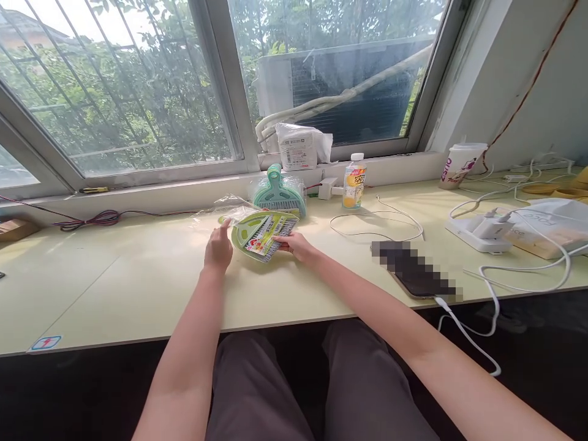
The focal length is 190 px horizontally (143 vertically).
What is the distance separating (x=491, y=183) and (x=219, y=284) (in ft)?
3.38

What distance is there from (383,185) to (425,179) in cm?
19.1

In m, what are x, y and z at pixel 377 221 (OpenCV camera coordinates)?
(0.235, 0.003, 0.599)

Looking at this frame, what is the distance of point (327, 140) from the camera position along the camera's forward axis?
670mm

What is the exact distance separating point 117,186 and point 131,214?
0.513 ft

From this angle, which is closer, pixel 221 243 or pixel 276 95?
pixel 221 243

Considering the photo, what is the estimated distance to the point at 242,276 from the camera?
40.8 cm

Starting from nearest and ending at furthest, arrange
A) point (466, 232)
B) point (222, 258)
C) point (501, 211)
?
1. point (222, 258)
2. point (501, 211)
3. point (466, 232)

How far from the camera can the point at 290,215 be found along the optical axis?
0.48 meters

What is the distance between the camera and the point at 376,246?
470mm

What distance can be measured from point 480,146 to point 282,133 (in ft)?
2.07

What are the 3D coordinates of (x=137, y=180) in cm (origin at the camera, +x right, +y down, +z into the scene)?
(-63.4, -21.4, 71.0)

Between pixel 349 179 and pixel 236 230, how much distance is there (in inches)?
15.22

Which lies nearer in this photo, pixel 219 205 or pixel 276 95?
pixel 219 205

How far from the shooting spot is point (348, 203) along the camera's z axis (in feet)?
2.20

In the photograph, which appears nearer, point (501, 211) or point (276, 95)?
point (501, 211)

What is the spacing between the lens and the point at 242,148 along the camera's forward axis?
2.360 ft

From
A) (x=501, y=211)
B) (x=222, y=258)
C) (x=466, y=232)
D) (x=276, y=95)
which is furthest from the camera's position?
(x=276, y=95)

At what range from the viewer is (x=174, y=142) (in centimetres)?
120.5

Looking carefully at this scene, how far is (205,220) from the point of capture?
50.7cm

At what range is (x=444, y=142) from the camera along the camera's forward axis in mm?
818

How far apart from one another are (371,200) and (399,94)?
52.7 cm

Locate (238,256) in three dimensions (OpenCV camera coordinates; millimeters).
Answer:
(-139, 119, 467)
